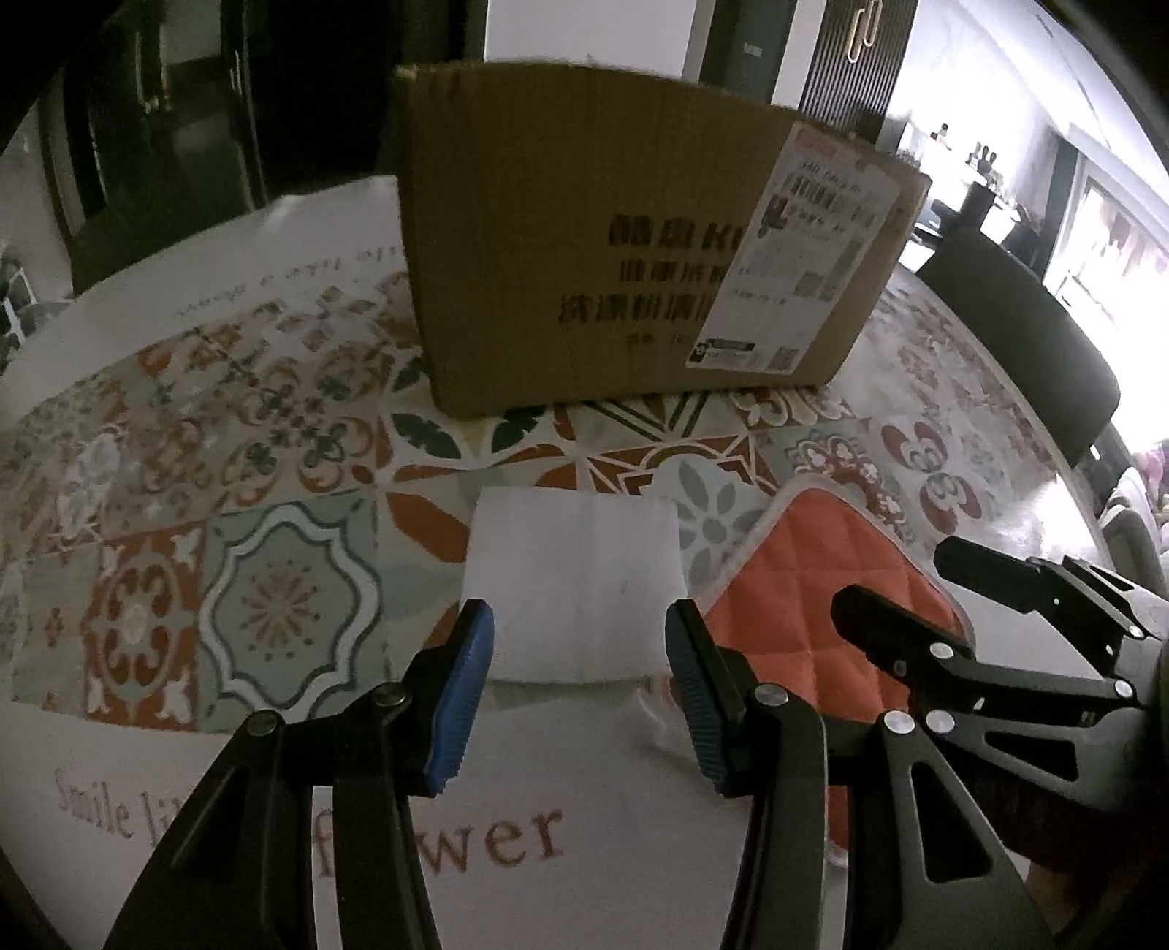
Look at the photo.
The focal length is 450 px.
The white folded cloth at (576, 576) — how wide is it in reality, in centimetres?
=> I'd put it at 8.5 centimetres.
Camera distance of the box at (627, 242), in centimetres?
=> It's roughly 14.2 centimetres from the lens.
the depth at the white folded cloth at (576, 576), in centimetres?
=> About 16.7 centimetres from the camera.
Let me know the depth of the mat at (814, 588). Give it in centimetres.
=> I'd estimate 17.1 centimetres.
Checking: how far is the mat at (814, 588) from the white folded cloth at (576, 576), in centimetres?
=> Somewhere around 10.2 centimetres.
